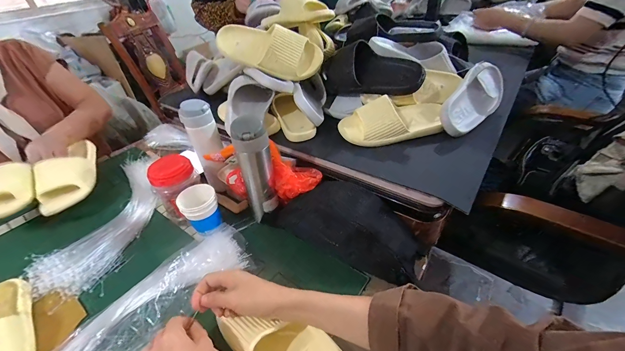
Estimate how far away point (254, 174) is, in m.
0.501
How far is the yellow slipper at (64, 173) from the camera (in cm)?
67.5
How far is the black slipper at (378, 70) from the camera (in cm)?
64.9
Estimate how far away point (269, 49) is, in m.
0.617
